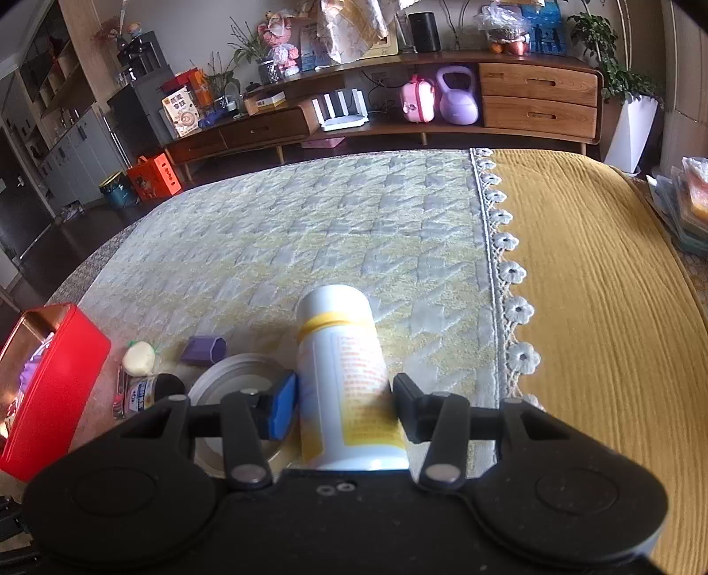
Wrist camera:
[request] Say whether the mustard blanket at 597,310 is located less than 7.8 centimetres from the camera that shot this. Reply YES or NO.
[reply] NO
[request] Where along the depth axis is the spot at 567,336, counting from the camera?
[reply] ~17.0 centimetres
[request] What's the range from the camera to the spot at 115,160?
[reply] ~214.5 centimetres
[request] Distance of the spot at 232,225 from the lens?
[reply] ~36.3 centimetres
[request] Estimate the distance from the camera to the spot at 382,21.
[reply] ~109.1 centimetres
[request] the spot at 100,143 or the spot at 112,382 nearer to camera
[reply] the spot at 112,382
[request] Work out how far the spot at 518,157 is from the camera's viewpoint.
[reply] ~32.1 centimetres
